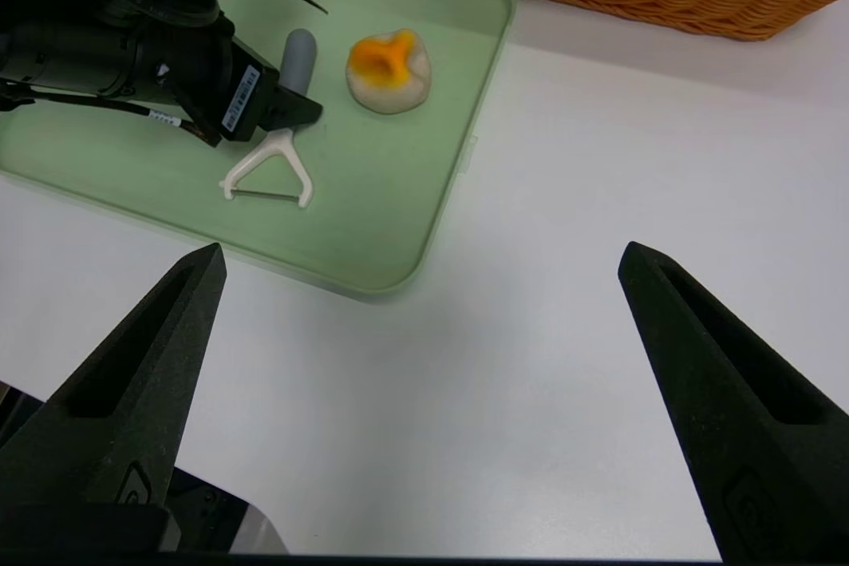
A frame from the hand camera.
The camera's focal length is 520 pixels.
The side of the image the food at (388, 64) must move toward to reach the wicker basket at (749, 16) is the right.
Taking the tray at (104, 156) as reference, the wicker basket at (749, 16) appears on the right side in the photo.
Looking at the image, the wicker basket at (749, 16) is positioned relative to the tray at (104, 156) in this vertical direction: up.
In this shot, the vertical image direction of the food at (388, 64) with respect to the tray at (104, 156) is up.
